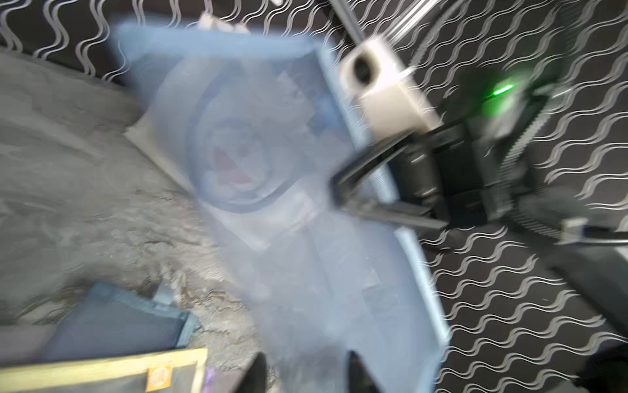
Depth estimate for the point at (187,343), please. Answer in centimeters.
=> 26.7 centimeters
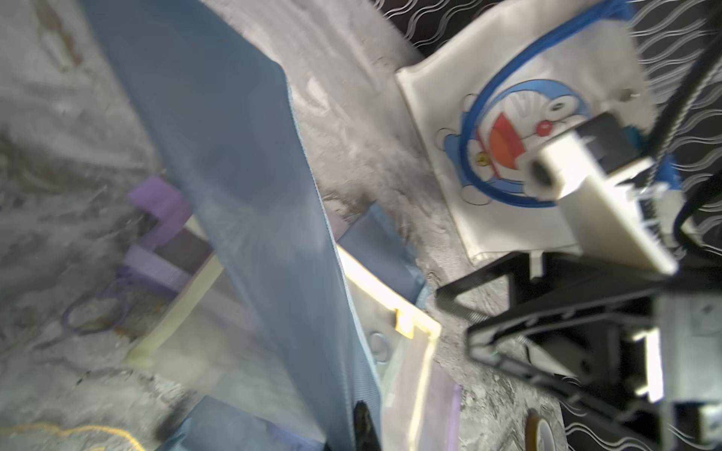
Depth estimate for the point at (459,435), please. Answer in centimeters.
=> 28.9 centimeters
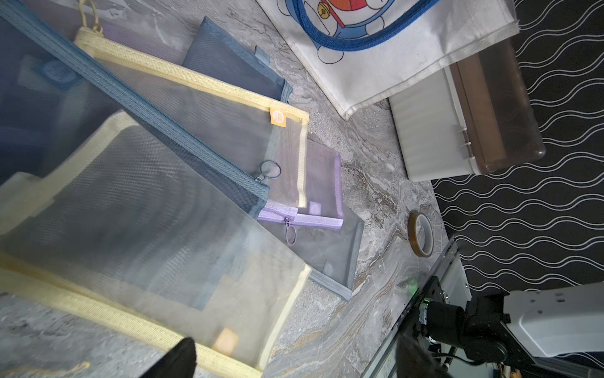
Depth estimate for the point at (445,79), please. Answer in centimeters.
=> 36.0 centimeters
